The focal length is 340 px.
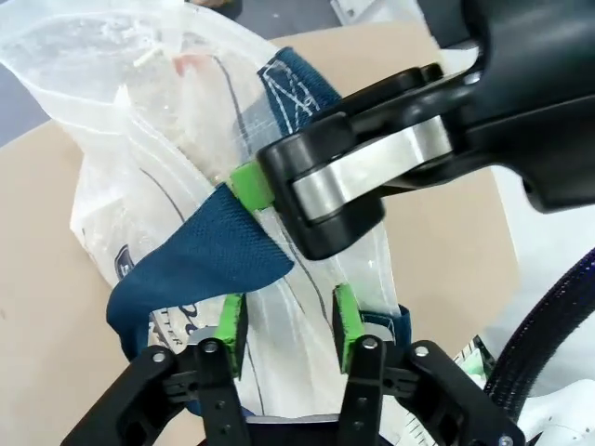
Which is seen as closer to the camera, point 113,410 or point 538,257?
point 113,410

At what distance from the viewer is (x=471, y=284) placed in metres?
0.592

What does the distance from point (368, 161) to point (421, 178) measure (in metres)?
0.015

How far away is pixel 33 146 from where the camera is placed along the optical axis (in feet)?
1.082

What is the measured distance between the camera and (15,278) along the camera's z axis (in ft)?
1.019

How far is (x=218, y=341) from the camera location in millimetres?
112

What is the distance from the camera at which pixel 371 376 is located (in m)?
0.093

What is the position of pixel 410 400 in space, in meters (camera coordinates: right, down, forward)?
(0.041, 0.059, 0.101)

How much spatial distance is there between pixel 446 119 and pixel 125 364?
0.412 metres

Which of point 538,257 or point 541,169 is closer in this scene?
point 541,169

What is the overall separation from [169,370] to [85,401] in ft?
1.164

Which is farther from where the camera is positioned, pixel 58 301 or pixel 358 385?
pixel 58 301

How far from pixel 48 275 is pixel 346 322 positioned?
14.70 inches

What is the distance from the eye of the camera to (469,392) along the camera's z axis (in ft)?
0.270

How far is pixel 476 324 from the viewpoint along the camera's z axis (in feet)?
1.949

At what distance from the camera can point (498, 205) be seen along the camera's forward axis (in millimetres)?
653

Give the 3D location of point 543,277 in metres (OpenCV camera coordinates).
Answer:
(0.947, 0.176, 1.005)

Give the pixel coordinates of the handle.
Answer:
(209,255)
